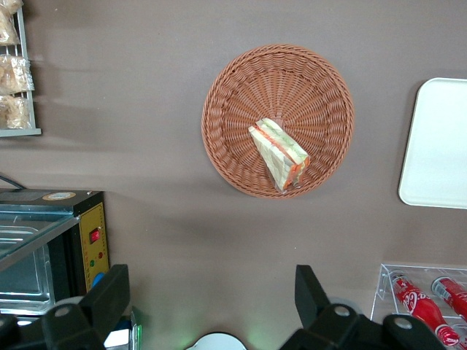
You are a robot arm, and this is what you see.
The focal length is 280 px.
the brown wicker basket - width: 11 in
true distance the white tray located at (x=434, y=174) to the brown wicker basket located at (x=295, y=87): 14 in
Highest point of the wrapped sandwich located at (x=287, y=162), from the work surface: 5 in
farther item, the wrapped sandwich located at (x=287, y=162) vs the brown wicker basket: The brown wicker basket
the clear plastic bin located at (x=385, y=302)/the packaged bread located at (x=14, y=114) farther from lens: The clear plastic bin
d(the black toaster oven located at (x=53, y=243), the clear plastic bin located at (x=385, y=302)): 29 in
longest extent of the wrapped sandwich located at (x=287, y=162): 6 in
